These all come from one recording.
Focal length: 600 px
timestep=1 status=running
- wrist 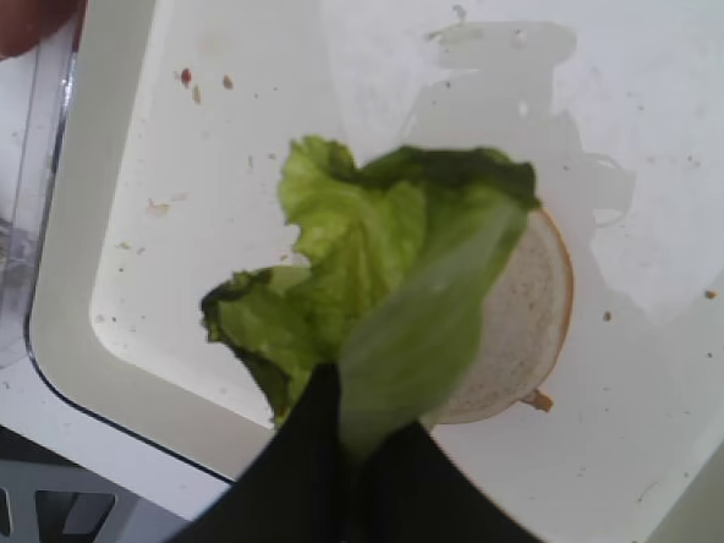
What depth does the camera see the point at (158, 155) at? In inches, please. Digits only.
8.5
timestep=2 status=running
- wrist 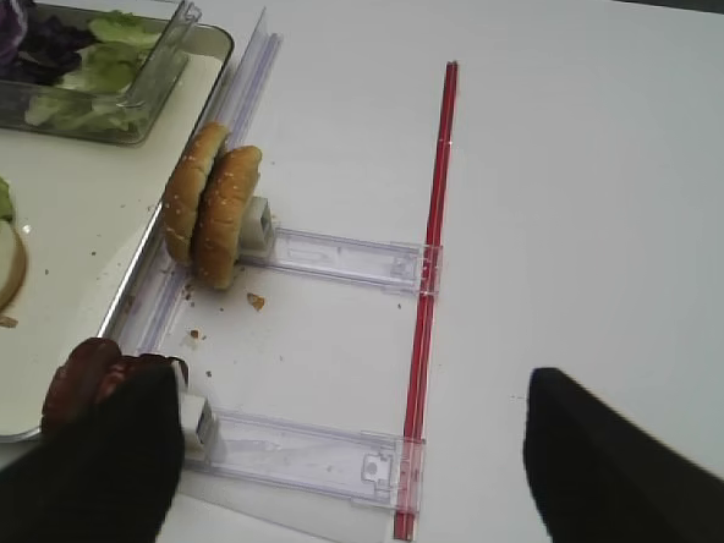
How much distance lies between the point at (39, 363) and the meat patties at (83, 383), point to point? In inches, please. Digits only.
4.0
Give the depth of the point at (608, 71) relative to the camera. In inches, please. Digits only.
21.2
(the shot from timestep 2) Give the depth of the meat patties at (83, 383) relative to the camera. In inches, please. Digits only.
10.8
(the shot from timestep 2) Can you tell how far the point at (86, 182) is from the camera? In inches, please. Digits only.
17.0
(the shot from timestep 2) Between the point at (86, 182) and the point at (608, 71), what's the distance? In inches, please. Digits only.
17.7
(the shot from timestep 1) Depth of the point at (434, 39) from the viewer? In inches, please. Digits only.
7.2
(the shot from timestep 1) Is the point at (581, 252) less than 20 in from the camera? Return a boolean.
True
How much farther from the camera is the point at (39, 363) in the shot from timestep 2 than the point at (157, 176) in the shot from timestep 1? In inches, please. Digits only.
5.3
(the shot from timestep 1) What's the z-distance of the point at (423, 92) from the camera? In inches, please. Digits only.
7.4
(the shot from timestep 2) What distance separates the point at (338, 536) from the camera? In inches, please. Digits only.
12.2
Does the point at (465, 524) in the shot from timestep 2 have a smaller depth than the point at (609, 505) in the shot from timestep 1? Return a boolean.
False
